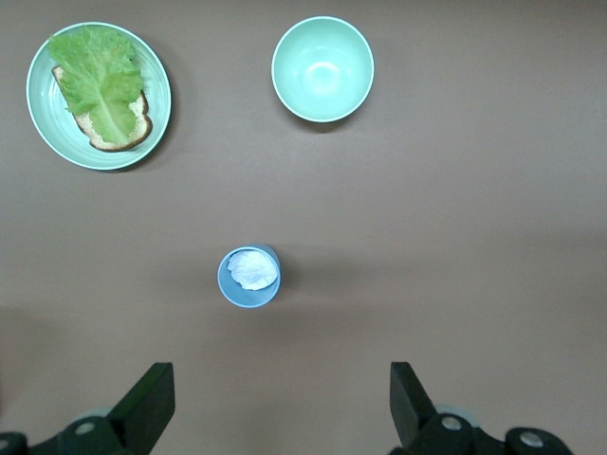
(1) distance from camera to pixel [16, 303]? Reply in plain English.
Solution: Relative to the camera, pixel [16, 303] sits at a depth of 56.5 cm.
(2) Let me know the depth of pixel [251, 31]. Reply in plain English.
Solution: From the lens, pixel [251, 31] is about 52.1 cm away.
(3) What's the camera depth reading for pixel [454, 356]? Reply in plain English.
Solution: The range from the camera to pixel [454, 356] is 58.8 cm.
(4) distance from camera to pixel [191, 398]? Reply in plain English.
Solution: Looking through the camera, pixel [191, 398] is about 59.0 cm away.
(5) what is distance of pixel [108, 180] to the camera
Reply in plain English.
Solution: Measured from the camera, pixel [108, 180] is 54.4 cm away.
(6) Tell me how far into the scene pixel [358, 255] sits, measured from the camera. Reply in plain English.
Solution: The camera depth at pixel [358, 255] is 56.4 cm.
